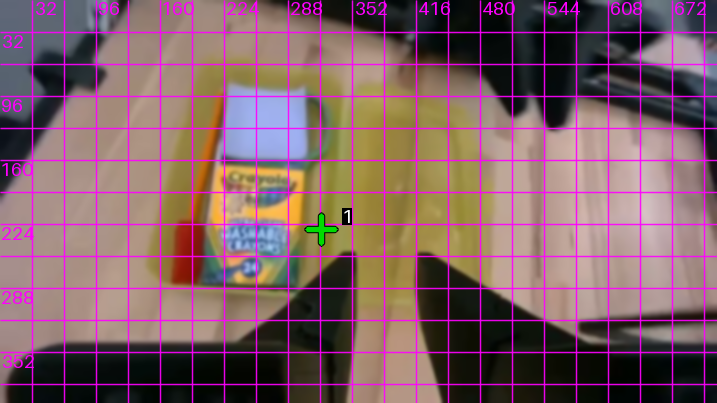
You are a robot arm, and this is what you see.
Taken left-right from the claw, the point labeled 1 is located 4.2 cm to the left.
